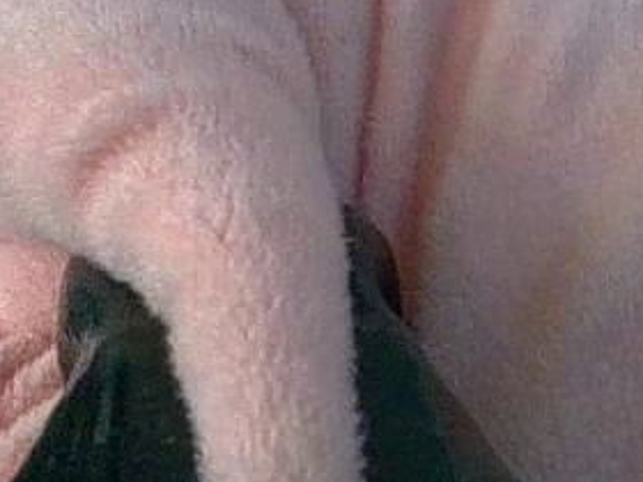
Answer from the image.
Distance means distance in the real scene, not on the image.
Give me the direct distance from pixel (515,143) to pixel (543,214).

9 mm.

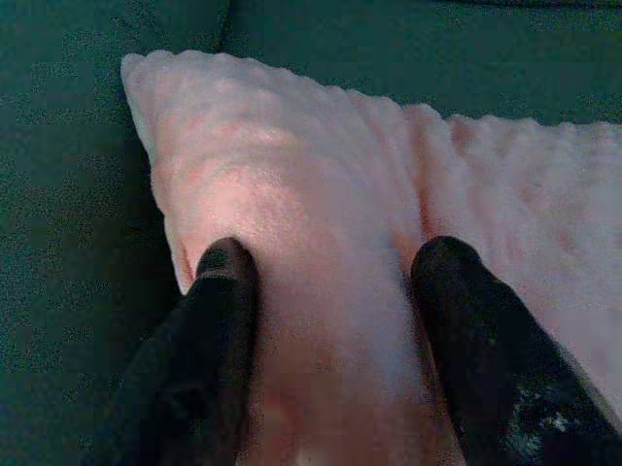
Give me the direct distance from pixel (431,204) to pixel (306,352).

83 mm.

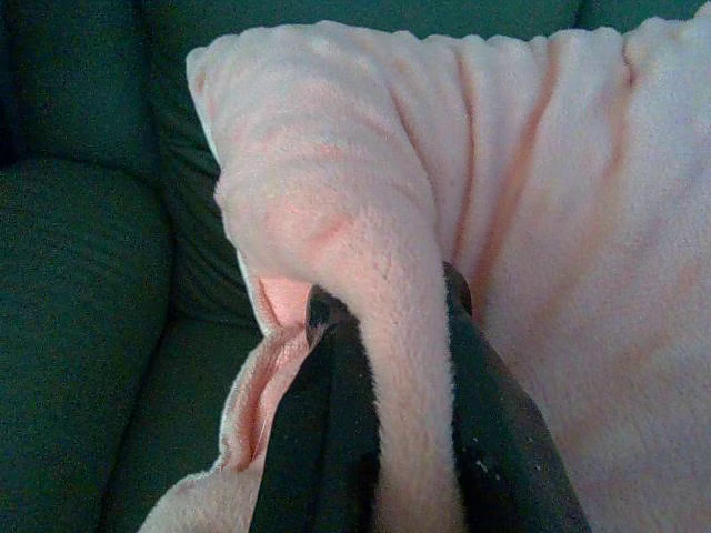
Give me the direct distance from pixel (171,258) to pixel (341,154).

502 mm.

